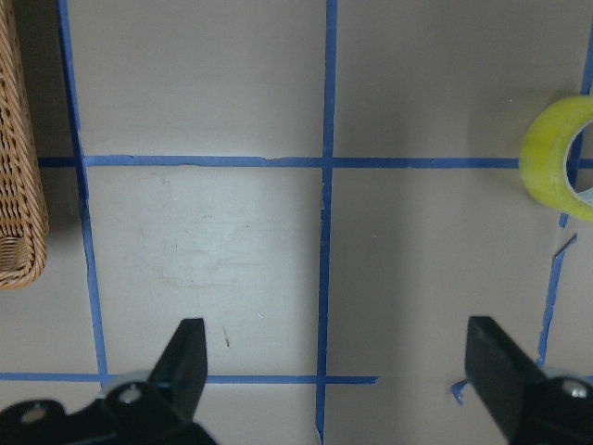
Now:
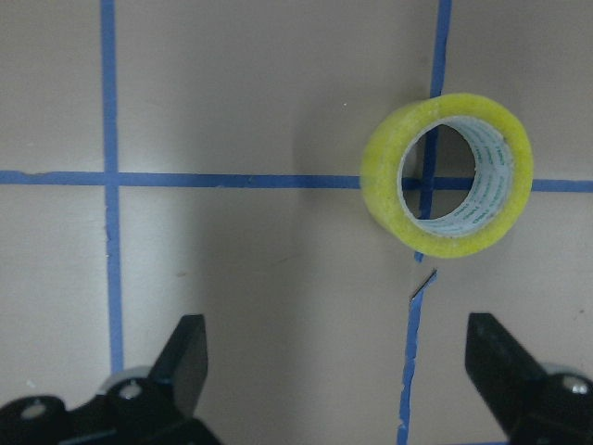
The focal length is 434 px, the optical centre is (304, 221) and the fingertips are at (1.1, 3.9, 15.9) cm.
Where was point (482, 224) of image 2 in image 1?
out of view
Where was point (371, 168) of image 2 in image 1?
[535, 152]
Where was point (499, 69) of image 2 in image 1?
out of view
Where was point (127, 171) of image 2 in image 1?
[339, 156]
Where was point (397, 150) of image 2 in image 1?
[565, 139]
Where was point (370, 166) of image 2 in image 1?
[534, 150]
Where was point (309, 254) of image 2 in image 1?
[473, 220]
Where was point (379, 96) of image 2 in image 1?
[538, 94]
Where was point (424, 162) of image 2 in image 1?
[572, 146]
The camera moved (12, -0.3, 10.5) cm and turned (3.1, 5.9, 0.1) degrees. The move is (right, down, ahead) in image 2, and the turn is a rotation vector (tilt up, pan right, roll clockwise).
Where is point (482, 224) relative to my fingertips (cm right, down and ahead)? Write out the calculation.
In image 1: out of view, so can't triangulate
Depth by eye ≈ 30.2 cm
Right of the camera = (x - centre x) * depth / focal length = (482 - 304) * 30.2 / 434 = 12.4 cm
Down from the camera = (y - centre y) * depth / focal length = (224 - 221) * 30.2 / 434 = 0.2 cm
Offset = (right, down, depth) - fingertips = (12.4, 0.2, 30.2) - (1.1, 3.9, 15.9) = (11.3, -3.7, 14.3) cm
Would the fingertips close on that exact spot? no
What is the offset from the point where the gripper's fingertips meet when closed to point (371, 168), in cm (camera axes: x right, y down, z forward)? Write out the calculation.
In image 1: (535, 152)
Lens distortion: small
Corrected for the turn = (535, 152) rotated by (-3.1, -5.9, -0.1) degrees = (479, 178)
Parallax in x = 479 - 371 = 108 px
Pixels from centre = 479 - 304 = 175 px
Depth = (focal length * move right - pixels from centre * move ahead) / parallax = (434 * 12 - 175 * 10.5) / 108 = (5208 - 1837.5) / 108 = 3370.5 / 108 = 31.2 cm
Right of the camera = (x - centre x) * depth / focal length = (371 - 304) * 31.2 / 434 = 4.8 cm
Down from the camera = (y - centre y) * depth / focal length = (168 - 221) * 31.2 / 434 = -3.8 cm
Offset = (right, down, depth) - fingertips = (4.8, -3.8, 31.2) - (1.1, 3.9, 15.9) = (3.7, -7.7, 15.3) cm
Would the fingertips close on that exact spot? no
